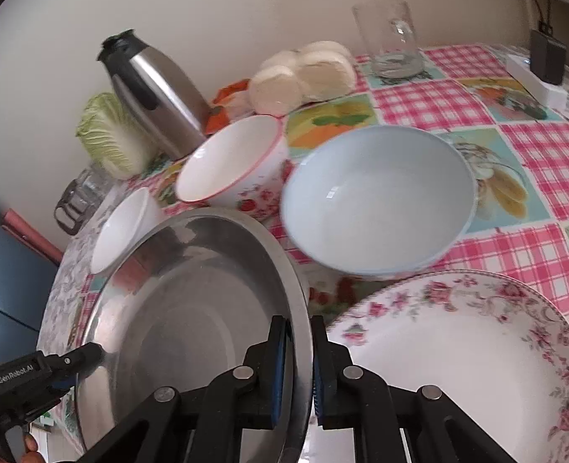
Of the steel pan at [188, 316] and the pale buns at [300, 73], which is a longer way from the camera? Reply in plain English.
Of the steel pan at [188, 316] and the pale buns at [300, 73], the one farther from the camera is the pale buns.
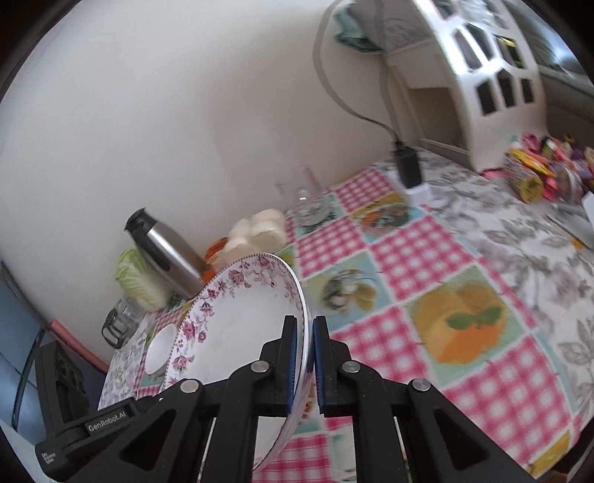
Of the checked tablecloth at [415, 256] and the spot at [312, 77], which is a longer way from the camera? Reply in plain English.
Of the checked tablecloth at [415, 256] and the spot at [312, 77], the one farther from the camera is the spot at [312, 77].
